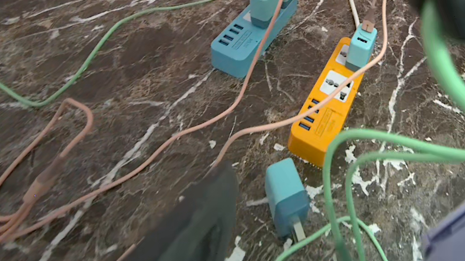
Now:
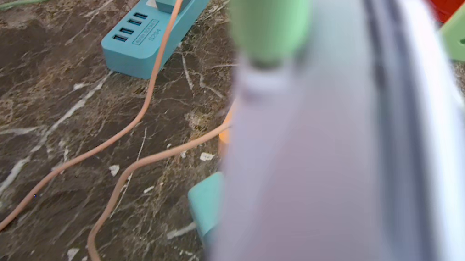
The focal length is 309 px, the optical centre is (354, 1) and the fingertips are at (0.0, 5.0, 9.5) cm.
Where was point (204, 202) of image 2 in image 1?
[276, 180]
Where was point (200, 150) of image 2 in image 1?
[274, 141]
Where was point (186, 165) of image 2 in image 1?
[263, 151]
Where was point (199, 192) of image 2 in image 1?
[273, 172]
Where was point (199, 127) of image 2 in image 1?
[274, 121]
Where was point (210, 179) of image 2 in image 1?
[280, 163]
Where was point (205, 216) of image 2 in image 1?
[277, 192]
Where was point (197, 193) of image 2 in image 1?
[271, 172]
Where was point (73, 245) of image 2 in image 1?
[182, 193]
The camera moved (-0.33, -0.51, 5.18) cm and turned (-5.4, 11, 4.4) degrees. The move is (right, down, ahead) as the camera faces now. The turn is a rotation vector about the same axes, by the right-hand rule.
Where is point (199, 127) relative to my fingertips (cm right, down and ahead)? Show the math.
In image 1: (274, 121)
Lens distortion: small, but non-square pixels can throw off triangulation
Estimated depth ≈ 29.3 cm
Right of the camera ≈ -14.7 cm
Down from the camera ≈ 11.2 cm
From the fingertips = (right, down, depth) − fingertips = (-14.7, 11.2, 29.3) − (0.0, 5.0, 9.5) = (-14.7, 6.2, 19.8) cm
Would closing now pinch that exact spot? no
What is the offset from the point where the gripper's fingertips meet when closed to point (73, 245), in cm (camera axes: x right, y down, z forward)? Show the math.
In image 1: (182, 193)
Lens distortion: small
With the camera's turn undone = (182, 193) rotated by (5.4, -11, -4.4) degrees = (124, 192)
Disparity in y = 192 − 245 = -53 px
Pixels from centre = 192 − 1 = 191 px
Depth = (focal length × move down − pixels from centre × move ahead) / disparity = (309 × (-0.51) − 191 × 5.18) / (-53) = (-157.59 − 989.38) / (-53) = -1146.97 / (-53) = 21.6 cm
Right of the camera ≈ -19.8 cm
Down from the camera ≈ 16.0 cm
From the fingertips = (right, down, depth) − fingertips = (-19.8, 16.0, 21.6) − (0.0, 5.0, 9.5) = (-19.8, 11.0, 12.1) cm
Would closing now pinch that exact spot? no
